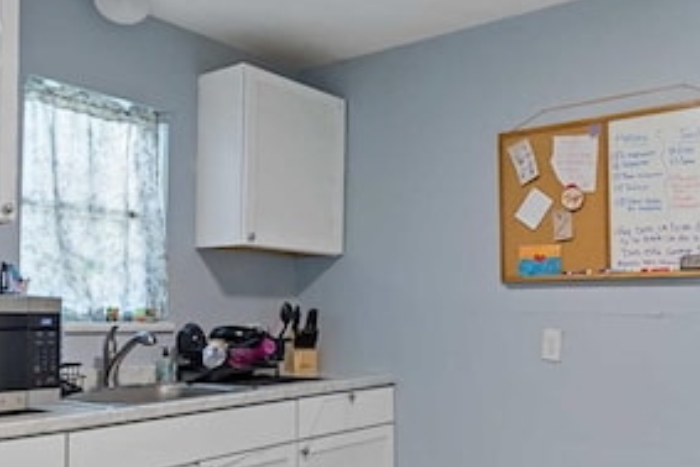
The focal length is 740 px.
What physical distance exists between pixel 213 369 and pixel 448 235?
1.11m

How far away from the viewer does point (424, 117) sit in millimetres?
3228

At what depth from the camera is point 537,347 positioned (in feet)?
9.02

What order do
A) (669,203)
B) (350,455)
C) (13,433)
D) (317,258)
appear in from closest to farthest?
(13,433) < (669,203) < (350,455) < (317,258)

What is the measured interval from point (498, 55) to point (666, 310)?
1.22 meters

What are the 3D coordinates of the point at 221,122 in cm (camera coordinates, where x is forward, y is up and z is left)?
(320, 43, 51)

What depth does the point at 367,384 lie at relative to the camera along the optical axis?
304 centimetres

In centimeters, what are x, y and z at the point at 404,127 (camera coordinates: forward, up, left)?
(329, 44, -25)

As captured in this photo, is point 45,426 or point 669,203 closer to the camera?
point 45,426

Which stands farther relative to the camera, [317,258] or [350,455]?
[317,258]

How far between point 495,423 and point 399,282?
2.46 feet

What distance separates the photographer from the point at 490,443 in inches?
112

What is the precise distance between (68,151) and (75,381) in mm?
849

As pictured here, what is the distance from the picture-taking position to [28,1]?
2.82 meters

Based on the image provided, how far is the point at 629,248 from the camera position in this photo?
2554 millimetres

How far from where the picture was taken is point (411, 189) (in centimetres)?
323

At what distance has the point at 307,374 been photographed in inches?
132

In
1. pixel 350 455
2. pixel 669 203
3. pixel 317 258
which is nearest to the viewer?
pixel 669 203

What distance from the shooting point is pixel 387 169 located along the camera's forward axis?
131 inches

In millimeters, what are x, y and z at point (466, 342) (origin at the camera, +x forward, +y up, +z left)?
(2966, -448, -480)

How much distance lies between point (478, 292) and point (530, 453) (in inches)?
26.4

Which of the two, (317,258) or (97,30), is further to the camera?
(317,258)

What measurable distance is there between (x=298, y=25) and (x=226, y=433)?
168 cm
